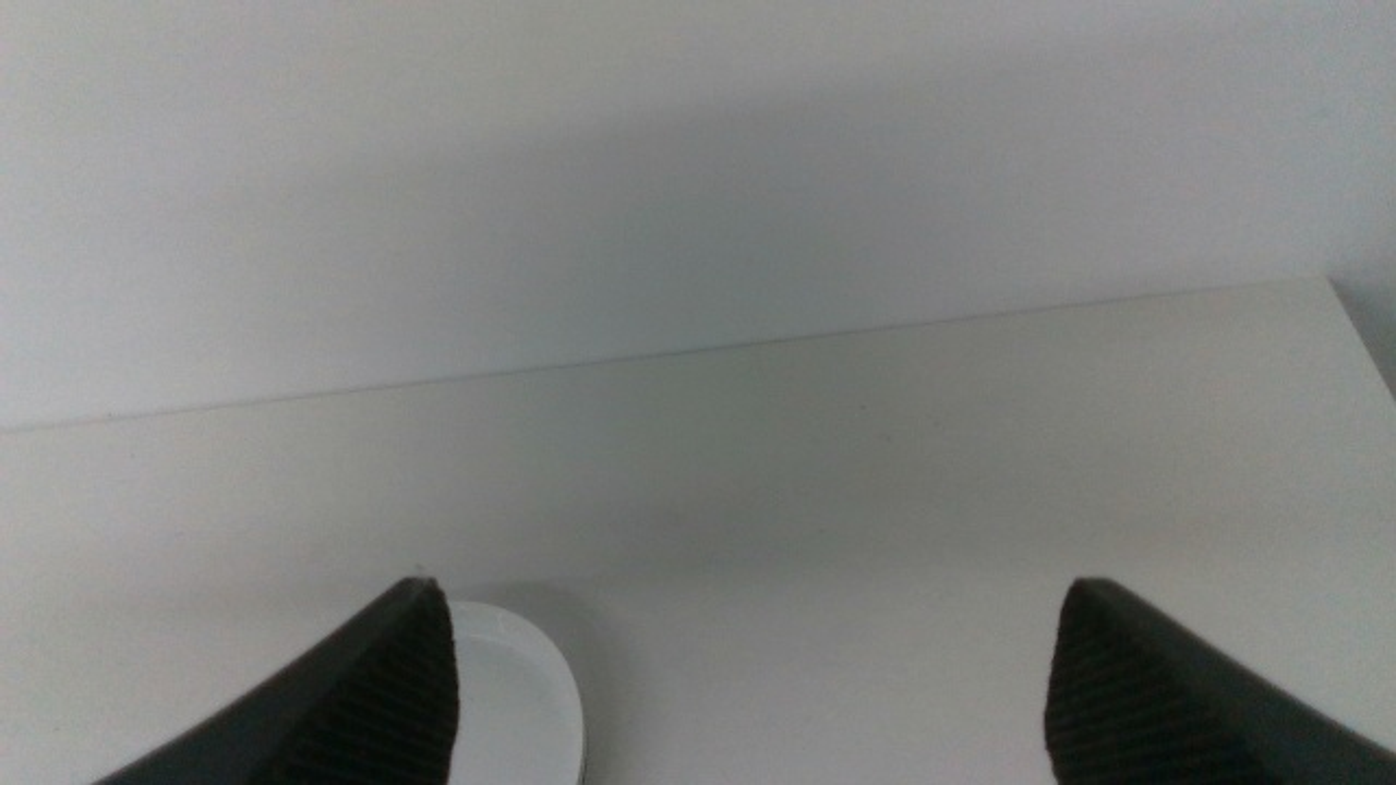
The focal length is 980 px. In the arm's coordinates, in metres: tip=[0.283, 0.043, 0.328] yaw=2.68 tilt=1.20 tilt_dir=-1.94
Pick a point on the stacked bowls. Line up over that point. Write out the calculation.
Stacked bowls: at (511, 698)
Going straight down, the gripper lands: below the picture
Error right in the picture ~ -0.178 m
Error up in the picture ~ 0.205 m
Picture right, in the arm's axes = (cos(yaw), sin(yaw)) = (cos(2.68), sin(2.68)) = (-0.895, 0.445)
Picture up, in the arm's axes = (-sin(yaw), cos(yaw)) = (-0.445, -0.895)
Move = error right * picture right + error up * picture up = -0.178 * (-0.895, 0.445) + 0.205 * (-0.445, -0.895) = (0.068, -0.263) m
Goal = tip + move = (0.283, 0.043) + (0.068, -0.263) = (0.351, -0.220) m
Length of the move = sqrt(0.068**2 + (-0.263)**2) = 0.272 m
Lined up before moving (within 0.02 m)? 0.272 >= 0.02, so no
